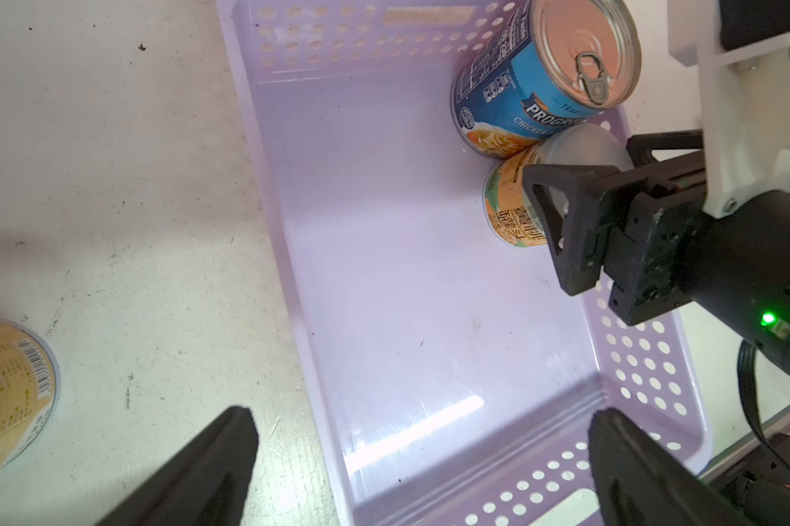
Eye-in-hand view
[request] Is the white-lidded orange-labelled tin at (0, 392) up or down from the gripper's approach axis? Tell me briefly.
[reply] It's down.
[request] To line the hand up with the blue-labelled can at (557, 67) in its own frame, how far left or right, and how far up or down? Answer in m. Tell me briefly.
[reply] Go 0.080 m to the right and 0.065 m up.
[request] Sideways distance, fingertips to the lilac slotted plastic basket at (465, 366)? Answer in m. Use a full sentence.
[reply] Centering the tool tip on the lilac slotted plastic basket at (465, 366) calls for a sideways translation of 0.035 m to the right.
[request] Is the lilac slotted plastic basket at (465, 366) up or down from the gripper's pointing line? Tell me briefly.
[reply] The gripper should go down.
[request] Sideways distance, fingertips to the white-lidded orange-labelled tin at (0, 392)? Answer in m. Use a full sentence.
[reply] Centering the tool tip on the white-lidded orange-labelled tin at (0, 392) calls for a sideways translation of 0.178 m to the left.
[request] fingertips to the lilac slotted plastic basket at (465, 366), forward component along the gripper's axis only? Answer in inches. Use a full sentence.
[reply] Ignoring sideways offset, the lilac slotted plastic basket at (465, 366) is ahead of the fingertips along the tool axis by 5.7 in.
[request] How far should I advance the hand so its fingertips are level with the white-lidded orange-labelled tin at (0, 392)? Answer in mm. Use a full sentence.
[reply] The forward offset of the white-lidded orange-labelled tin at (0, 392) from the gripper's fingertips along the approach axis is 47 mm.
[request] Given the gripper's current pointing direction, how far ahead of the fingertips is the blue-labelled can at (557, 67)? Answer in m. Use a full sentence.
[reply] Projected onto the approach axis, the distance from the fingertips to the blue-labelled can at (557, 67) comes to 0.168 m.
